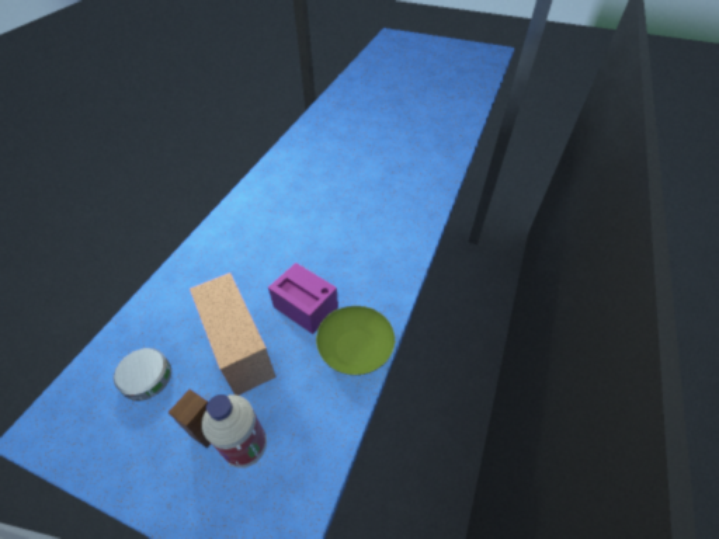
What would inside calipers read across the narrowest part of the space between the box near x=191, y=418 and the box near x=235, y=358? 0.045 m
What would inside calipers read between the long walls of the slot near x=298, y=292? 0.026 m
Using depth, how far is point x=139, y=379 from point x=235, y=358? 0.186 m
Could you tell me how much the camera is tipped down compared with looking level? 50°
